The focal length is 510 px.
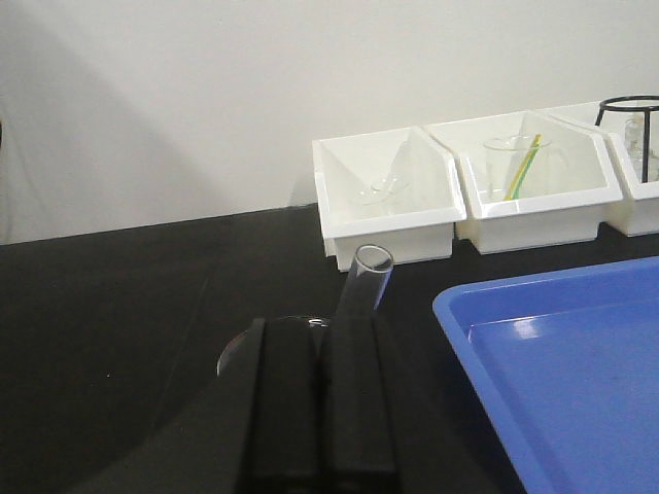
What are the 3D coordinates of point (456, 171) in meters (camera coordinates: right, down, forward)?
(0.151, -0.059, 0.538)

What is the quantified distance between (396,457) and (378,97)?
72.2 cm

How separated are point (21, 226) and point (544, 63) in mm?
842

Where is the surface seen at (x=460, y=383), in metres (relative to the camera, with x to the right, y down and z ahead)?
(0.108, 0.116, 0.374)

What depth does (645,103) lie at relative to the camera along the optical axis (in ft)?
2.004

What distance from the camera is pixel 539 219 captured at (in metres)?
0.533

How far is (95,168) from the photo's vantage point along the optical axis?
78.7cm

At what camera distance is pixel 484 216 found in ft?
1.687

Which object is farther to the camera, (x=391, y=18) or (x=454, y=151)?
(x=391, y=18)

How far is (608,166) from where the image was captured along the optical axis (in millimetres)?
520

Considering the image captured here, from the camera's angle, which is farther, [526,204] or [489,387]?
[526,204]

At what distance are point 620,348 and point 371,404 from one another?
0.381 metres

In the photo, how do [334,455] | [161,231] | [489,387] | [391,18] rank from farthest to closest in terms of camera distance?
1. [161,231]
2. [391,18]
3. [489,387]
4. [334,455]

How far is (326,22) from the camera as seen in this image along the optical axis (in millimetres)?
715

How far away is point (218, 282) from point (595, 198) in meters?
0.413

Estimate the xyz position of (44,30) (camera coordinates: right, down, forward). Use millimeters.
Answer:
(-380, -278, 716)

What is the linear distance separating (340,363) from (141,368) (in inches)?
16.05

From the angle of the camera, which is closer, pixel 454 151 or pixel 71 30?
pixel 454 151

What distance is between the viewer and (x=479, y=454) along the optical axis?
31.3 cm

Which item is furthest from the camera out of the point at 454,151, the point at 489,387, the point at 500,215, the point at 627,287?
the point at 454,151

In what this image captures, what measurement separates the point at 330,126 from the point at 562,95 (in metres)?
0.347

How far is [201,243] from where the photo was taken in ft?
2.333

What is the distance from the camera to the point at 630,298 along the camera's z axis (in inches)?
16.83
